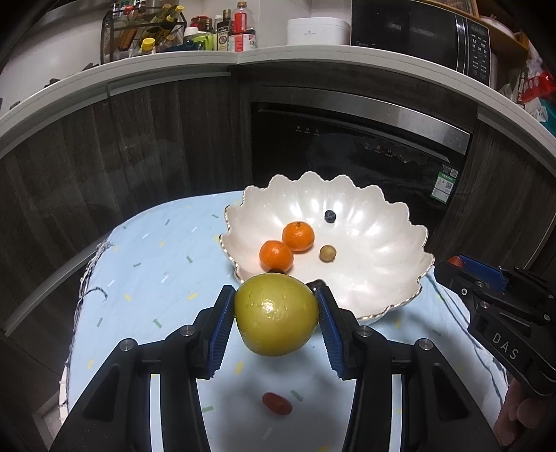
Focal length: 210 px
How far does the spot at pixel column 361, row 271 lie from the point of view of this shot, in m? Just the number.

0.277

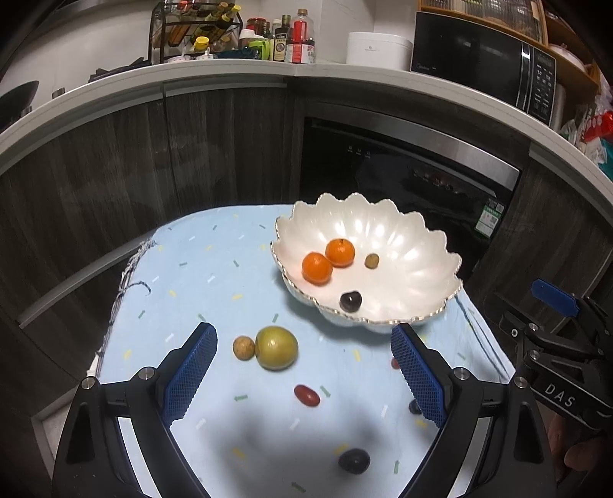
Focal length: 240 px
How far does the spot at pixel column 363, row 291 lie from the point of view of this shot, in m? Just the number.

0.327

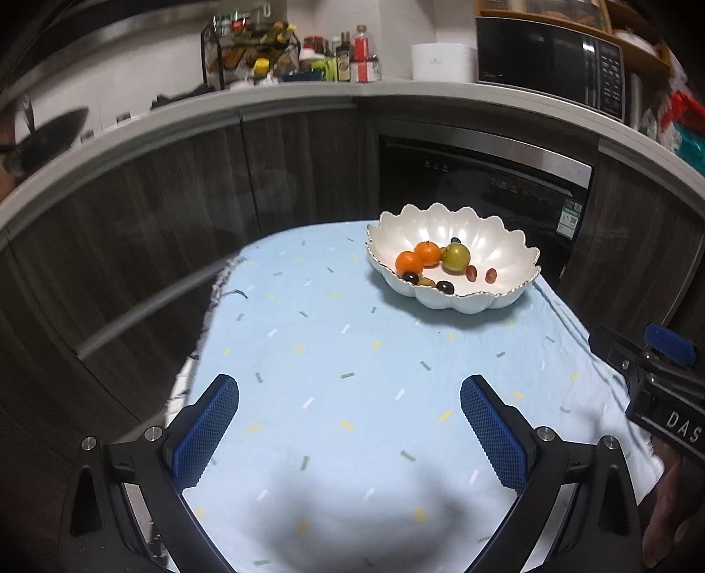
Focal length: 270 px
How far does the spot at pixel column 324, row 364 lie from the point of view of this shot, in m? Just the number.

0.307

